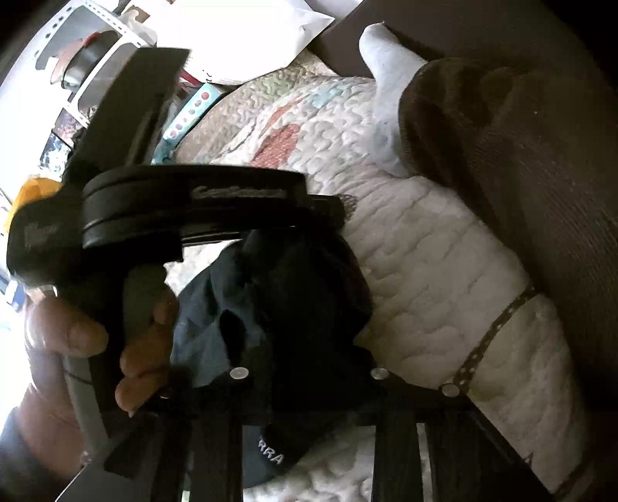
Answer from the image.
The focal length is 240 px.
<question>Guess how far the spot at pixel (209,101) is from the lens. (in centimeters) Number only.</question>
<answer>46.5</answer>
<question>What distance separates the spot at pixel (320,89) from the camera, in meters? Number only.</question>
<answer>0.306</answer>
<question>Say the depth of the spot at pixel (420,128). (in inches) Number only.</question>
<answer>4.2</answer>
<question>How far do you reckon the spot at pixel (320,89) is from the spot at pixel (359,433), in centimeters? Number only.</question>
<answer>42.5</answer>
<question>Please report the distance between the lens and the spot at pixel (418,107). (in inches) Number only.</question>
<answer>4.0</answer>
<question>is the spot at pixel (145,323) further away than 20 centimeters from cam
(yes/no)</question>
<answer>no</answer>
